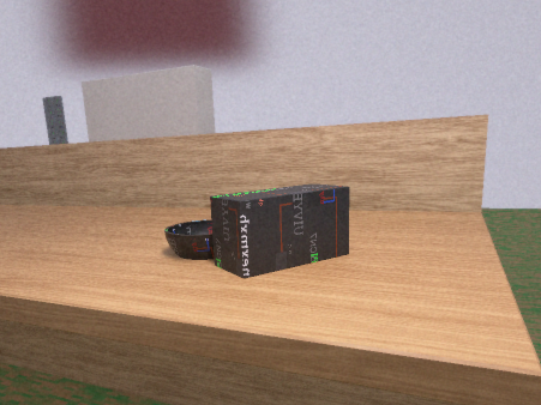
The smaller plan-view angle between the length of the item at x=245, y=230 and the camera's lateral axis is 35°.
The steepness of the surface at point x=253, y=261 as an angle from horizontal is 90°.
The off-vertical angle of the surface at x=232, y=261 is 0°.
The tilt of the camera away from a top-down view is 82°.
